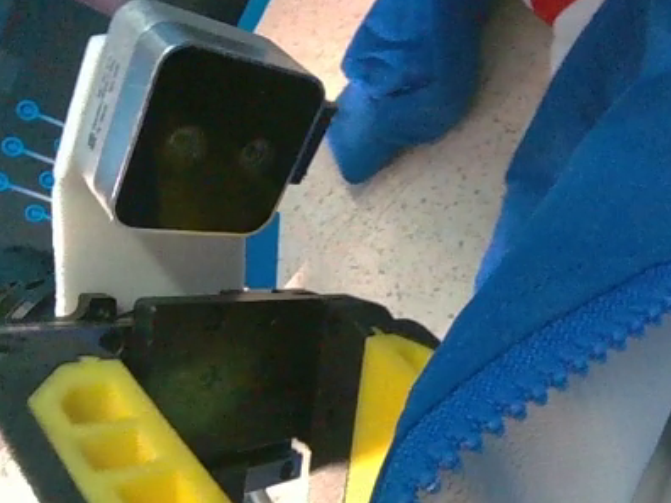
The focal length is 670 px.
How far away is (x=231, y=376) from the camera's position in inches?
6.59

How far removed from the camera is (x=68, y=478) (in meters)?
0.092

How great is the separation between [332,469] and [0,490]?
9.7 cm

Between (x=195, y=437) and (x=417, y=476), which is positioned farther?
(x=195, y=437)

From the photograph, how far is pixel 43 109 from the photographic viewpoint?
617 millimetres

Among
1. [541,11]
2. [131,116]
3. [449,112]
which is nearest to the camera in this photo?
[131,116]

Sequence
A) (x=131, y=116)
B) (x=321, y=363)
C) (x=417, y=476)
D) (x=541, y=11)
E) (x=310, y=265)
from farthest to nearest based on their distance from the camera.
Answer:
1. (x=310, y=265)
2. (x=541, y=11)
3. (x=321, y=363)
4. (x=131, y=116)
5. (x=417, y=476)

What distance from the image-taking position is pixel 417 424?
8.6 centimetres

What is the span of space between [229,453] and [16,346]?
6.0 centimetres

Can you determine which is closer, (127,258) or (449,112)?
(127,258)

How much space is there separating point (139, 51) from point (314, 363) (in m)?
0.091

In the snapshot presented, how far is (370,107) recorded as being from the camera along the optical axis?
14.17 inches

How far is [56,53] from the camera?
1.972ft

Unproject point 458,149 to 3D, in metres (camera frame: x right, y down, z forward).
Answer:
(0.063, -0.051, 0.338)

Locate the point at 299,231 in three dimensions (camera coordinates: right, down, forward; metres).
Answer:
(-0.023, -0.013, 0.434)

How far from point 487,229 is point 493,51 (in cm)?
9.8

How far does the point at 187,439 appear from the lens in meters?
0.162

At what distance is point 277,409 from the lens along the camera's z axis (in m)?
0.179

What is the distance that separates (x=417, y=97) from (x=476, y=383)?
258 mm

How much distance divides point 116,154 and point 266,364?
6.5 centimetres

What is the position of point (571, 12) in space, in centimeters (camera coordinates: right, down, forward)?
(9.8, -9.9, 27.7)

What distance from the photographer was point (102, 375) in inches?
4.66

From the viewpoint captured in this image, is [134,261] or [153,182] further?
[134,261]
